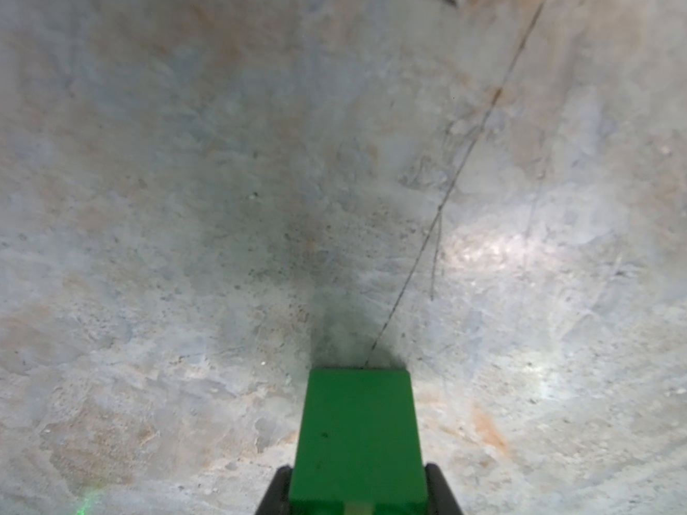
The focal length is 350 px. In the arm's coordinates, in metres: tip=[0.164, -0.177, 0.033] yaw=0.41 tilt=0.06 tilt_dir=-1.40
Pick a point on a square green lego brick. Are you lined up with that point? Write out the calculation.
Square green lego brick: at (358, 437)
Spot straight below the gripper: (358, 479)
Gap right in the picture: about 0.000 m
Gap up in the picture: about 0.012 m
Picture right, in the arm's axes = (cos(yaw), sin(yaw)) = (cos(0.41), sin(0.41)) = (0.917, 0.399)
Picture up, in the arm's axes = (-sin(yaw), cos(yaw)) = (-0.399, 0.917)
Move = gap right * picture right + gap up * picture up = 0.000 * (0.917, 0.399) + 0.012 * (-0.399, 0.917) = (-0.005, 0.011) m
Goal = tip + move = (0.164, -0.177) + (-0.005, 0.011) = (0.159, -0.166) m
Length of the move = sqrt((-0.005)^2 + 0.011^2) = 0.012 m
Lined up (within 0.02 m)? 0.012 < 0.02, so yes
